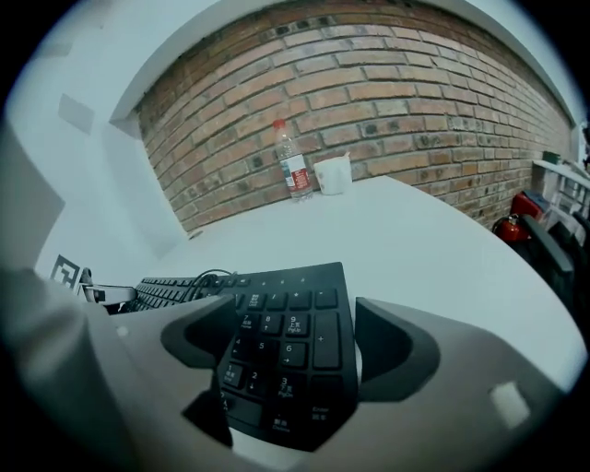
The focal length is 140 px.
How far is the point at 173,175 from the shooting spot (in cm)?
45.9

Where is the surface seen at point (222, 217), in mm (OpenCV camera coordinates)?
(-289, -60, 531)

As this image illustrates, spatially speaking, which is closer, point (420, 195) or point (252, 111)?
point (420, 195)

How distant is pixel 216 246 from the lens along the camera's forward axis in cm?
32.5

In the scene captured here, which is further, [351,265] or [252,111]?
[252,111]

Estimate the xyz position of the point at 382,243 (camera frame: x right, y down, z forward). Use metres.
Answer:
(0.110, 0.015, 0.156)

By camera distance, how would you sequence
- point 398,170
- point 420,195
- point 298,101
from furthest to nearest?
point 398,170, point 298,101, point 420,195

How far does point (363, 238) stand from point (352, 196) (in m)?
0.164

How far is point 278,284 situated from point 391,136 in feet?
1.620

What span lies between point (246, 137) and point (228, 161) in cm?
10.3

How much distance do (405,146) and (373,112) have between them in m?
0.142

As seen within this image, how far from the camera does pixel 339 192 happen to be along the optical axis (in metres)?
0.343

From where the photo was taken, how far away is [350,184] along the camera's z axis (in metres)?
0.344

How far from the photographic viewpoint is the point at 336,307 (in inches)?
3.49

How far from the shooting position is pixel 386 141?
329 mm

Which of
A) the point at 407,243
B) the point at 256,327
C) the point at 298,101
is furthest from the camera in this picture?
the point at 298,101

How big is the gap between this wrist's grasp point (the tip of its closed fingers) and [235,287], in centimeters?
4.7

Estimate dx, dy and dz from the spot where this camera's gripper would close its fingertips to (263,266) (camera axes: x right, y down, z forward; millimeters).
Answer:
(-38, -1, 93)

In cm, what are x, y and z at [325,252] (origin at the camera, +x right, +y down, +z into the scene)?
(4.3, 2.7, 18.2)

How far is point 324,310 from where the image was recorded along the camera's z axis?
90 millimetres

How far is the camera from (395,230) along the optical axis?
16.5 centimetres

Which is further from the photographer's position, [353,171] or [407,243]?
[353,171]

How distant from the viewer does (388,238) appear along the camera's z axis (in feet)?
0.523

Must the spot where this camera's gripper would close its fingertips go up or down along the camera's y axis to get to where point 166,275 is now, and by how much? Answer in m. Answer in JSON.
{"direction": "down", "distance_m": 0.062}

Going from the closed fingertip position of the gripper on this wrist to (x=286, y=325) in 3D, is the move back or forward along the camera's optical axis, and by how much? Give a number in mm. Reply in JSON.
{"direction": "back", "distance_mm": 22}

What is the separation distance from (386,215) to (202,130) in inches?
23.24

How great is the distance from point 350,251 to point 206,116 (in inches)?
22.76
